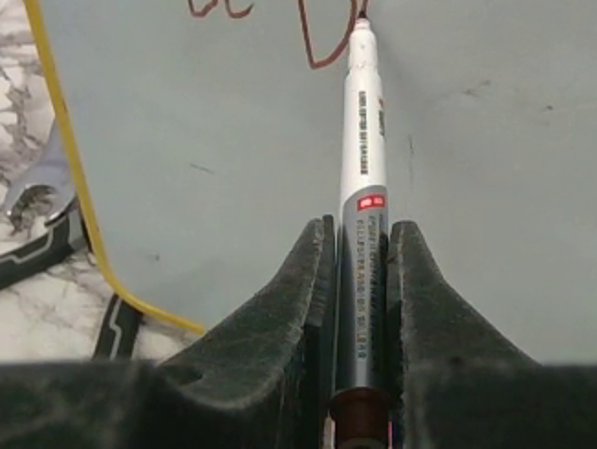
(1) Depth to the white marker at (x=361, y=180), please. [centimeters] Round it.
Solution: About 15 centimeters.
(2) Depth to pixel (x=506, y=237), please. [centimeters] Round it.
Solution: About 24 centimeters.
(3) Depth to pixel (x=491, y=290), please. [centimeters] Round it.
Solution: About 26 centimeters.
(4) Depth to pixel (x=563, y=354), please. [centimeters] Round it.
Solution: About 26 centimeters.
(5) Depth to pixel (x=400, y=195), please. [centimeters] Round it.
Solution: About 25 centimeters.
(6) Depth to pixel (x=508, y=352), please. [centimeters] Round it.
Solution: About 8 centimeters.
